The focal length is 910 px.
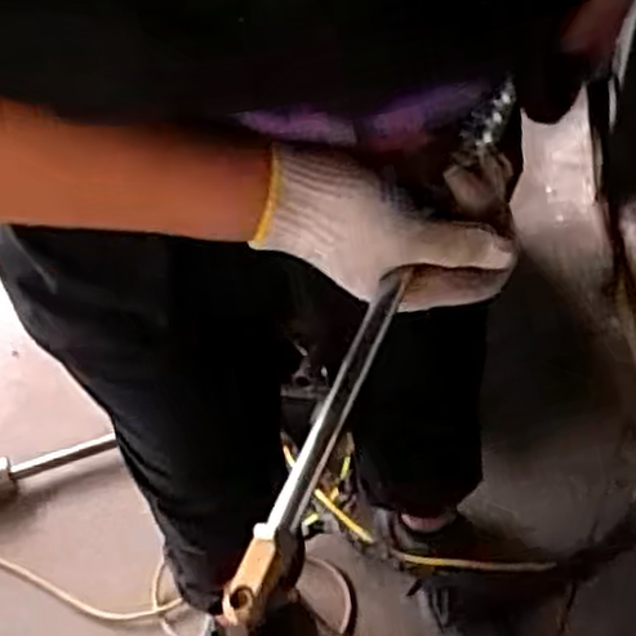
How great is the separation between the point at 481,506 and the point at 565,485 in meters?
0.137

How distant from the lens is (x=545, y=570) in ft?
4.149

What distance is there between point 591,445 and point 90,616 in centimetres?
78.4

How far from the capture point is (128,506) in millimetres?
1342

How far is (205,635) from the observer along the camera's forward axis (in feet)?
3.796

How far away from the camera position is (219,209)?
535 mm

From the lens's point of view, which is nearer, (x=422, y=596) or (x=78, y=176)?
(x=78, y=176)

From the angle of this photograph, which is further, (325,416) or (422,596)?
(422,596)

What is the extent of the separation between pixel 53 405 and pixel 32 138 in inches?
44.37

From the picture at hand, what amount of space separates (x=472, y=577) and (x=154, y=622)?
44.9 centimetres

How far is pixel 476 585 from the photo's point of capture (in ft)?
4.063

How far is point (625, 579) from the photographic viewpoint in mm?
1256

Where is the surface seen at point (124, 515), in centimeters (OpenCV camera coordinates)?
(-28.5, 29.1, 133.6)

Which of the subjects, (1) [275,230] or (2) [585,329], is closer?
(1) [275,230]

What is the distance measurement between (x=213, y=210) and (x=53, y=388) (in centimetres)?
112.0

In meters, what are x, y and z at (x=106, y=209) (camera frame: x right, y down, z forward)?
(-0.119, -0.061, 0.525)

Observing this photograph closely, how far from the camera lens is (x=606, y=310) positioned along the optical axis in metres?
1.453

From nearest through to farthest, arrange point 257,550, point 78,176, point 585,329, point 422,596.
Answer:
point 257,550 → point 78,176 → point 422,596 → point 585,329

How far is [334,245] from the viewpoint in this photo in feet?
1.741

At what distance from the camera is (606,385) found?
141.0 cm

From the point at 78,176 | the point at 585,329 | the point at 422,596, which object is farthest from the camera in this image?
the point at 585,329

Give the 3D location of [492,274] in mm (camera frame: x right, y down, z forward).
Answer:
(104, -26, 542)

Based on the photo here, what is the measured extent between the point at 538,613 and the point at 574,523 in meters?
0.154
